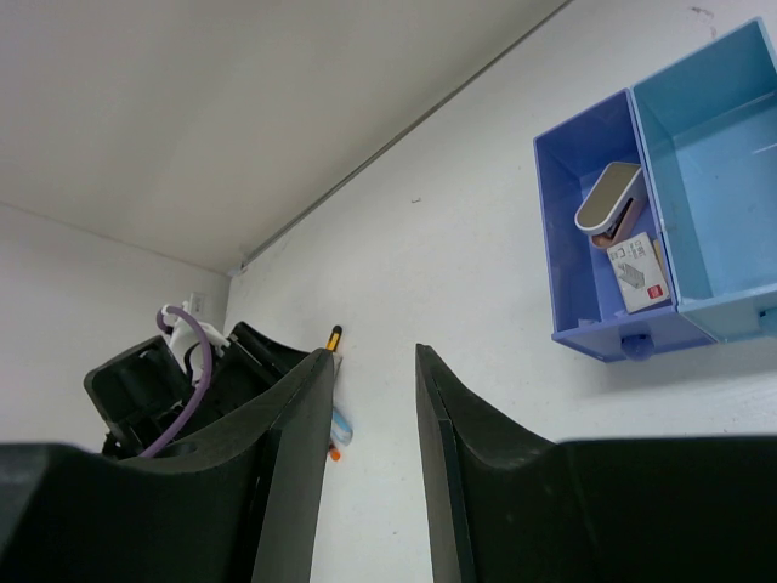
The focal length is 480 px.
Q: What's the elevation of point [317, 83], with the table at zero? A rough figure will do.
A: 5 in
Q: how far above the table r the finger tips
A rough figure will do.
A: 10 in
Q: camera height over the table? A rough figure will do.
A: 13 in
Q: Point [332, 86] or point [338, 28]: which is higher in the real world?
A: point [338, 28]
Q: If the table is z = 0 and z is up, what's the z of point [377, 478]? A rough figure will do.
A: 0 in
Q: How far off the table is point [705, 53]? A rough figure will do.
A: 3 in
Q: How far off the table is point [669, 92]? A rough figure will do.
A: 2 in
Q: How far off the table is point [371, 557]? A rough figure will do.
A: 0 in
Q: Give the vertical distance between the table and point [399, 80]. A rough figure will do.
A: 2 in
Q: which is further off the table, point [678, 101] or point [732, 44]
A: point [732, 44]
